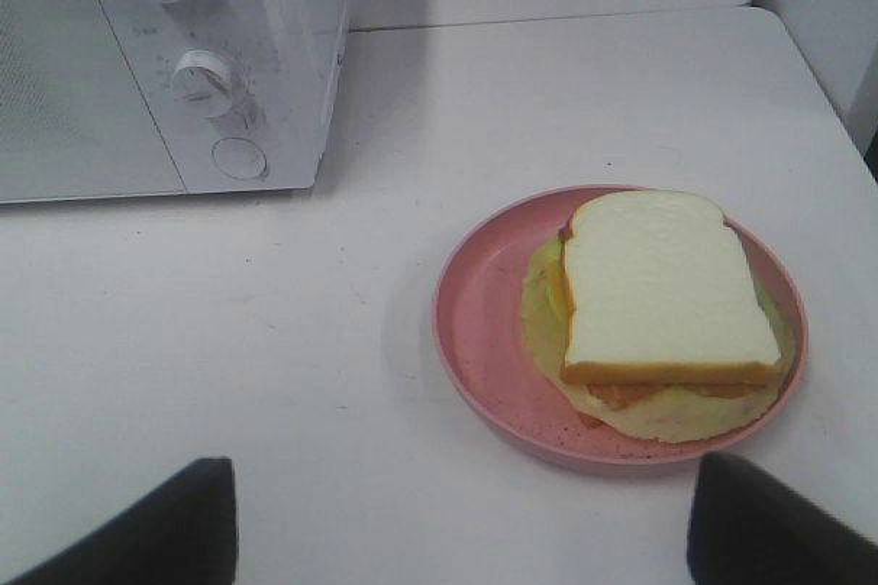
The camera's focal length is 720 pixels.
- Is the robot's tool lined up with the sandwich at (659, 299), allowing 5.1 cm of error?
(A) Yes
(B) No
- (B) No
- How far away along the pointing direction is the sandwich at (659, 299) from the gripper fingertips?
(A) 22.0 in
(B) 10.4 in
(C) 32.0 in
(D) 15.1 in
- (B) 10.4 in
